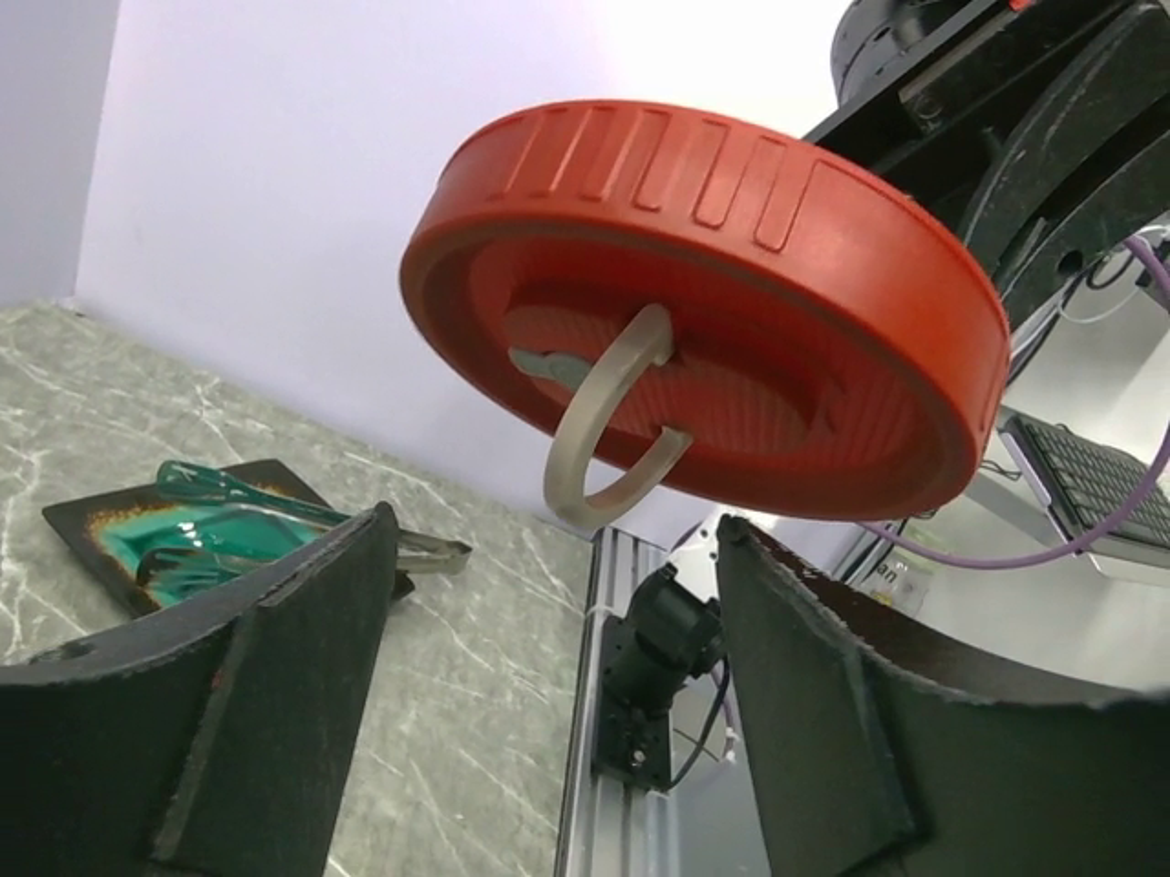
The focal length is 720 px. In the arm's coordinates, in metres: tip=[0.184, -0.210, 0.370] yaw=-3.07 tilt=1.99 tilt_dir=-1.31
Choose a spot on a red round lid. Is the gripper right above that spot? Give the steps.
Red round lid: pixel (834, 373)
Spot straight below the gripper: (554, 528)
Error right in the image ~ 0.029 m
Error up in the image ~ -0.016 m, after correcting for the viewing angle (in raw pixels, the point is above the landing spot)
Image right, in the arm's axes = (cos(yaw), sin(yaw)) = (cos(-3.07), sin(-3.07)) = (-0.997, -0.072)
Image up, in the arm's axes = (-sin(yaw), cos(yaw)) = (0.072, -0.997)
Move = error right * image right + error up * image up = 0.029 * (-0.997, -0.072) + (-0.016) * (0.072, -0.997) = (-0.030, 0.014) m
Goal = tip + move = (0.184, -0.210) + (-0.030, 0.014) = (0.154, -0.196) m
Length of the move = sqrt((-0.030)**2 + 0.014**2) = 0.033 m
Lined up (within 0.02 m)? 0.033 >= 0.02, so no
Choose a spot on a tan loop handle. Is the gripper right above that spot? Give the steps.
Tan loop handle: pixel (644, 346)
Spot straight below the gripper: (554, 528)
Error right in the image ~ -0.002 m
Error up in the image ~ -0.017 m, after correcting for the viewing angle (in raw pixels, the point is above the landing spot)
Image right, in the arm's axes = (cos(yaw), sin(yaw)) = (cos(-3.07), sin(-3.07)) = (-0.997, -0.072)
Image up, in the arm's axes = (-sin(yaw), cos(yaw)) = (0.072, -0.997)
Move = error right * image right + error up * image up = -0.002 * (-0.997, -0.072) + (-0.017) * (0.072, -0.997) = (0.001, 0.017) m
Goal = tip + move = (0.184, -0.210) + (0.001, 0.017) = (0.185, -0.193) m
Length of the move = sqrt(0.001**2 + 0.017**2) = 0.017 m
Lined up (within 0.02 m)? 0.017 < 0.02, so yes
